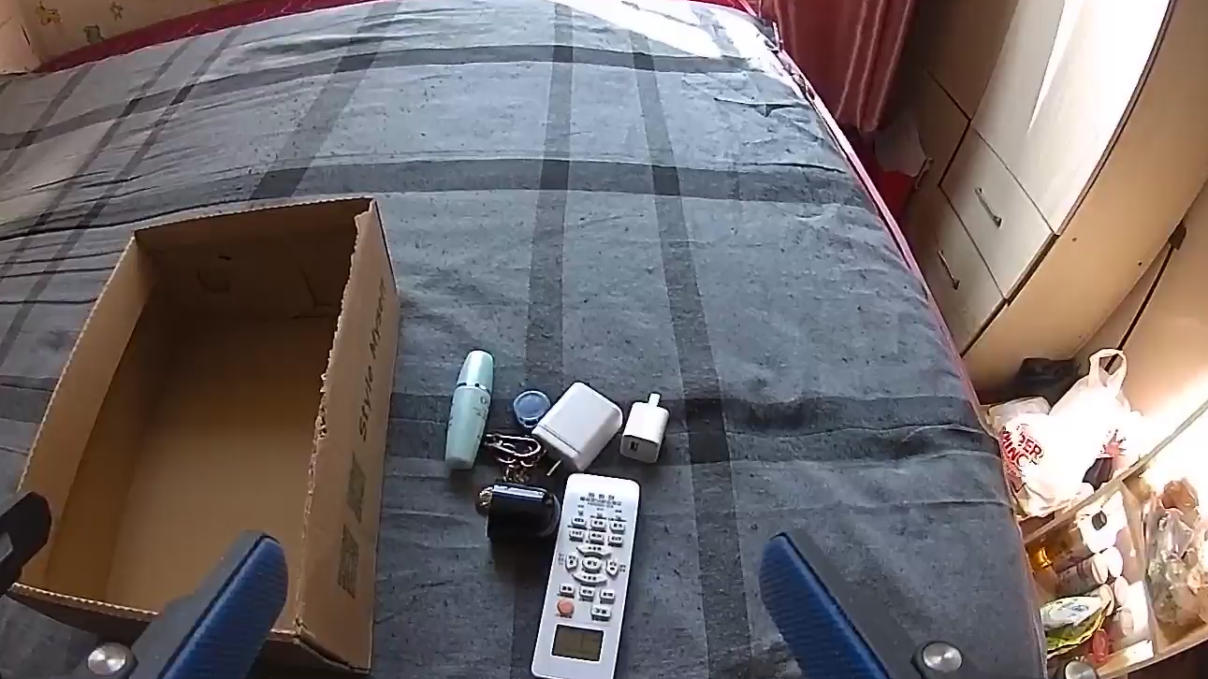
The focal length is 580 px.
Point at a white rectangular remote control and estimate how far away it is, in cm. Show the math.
Position in the image: (598, 515)
Edges: (549, 573), (627, 585)
Apparent size = √((627 − 549)² + (585 − 573)²) = 79 px
Actual size ≈ 4.6 cm
Distance = focal length × actual size / apparent size = 580 × 4.6 / 79 = 33.8 cm
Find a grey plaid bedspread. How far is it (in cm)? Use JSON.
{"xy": [614, 195], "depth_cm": 54.8}
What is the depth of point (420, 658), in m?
0.303
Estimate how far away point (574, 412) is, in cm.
38.2
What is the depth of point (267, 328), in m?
0.454
